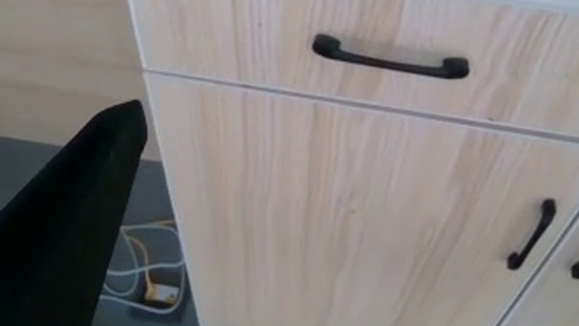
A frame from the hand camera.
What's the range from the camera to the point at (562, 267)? 0.639 meters
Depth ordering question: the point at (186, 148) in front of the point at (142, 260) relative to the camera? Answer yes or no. Yes
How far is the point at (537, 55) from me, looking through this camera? 0.431 meters
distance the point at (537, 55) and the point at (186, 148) 0.358 meters
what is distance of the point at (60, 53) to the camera 1.231 meters
